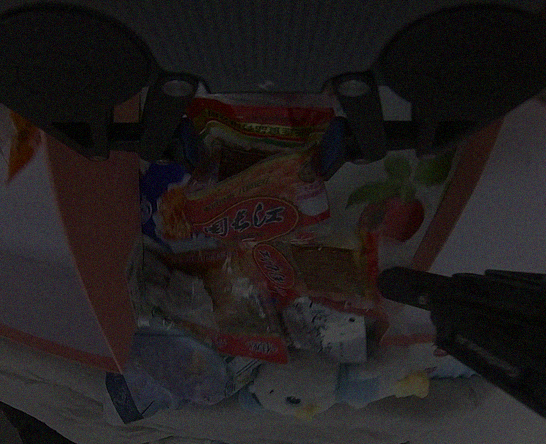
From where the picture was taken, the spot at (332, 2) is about 3.8 centimeters away.
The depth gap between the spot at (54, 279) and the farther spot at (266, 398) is 7.4 centimeters.
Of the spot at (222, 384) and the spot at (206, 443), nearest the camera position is the spot at (222, 384).
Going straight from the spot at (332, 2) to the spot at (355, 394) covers 43.0 centimeters.
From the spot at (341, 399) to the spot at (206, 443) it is 60.5 centimeters.
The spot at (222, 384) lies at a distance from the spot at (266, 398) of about 6.3 centimeters.
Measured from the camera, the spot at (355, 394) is 35.4 centimeters away.
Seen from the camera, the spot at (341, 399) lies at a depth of 36.3 centimeters.
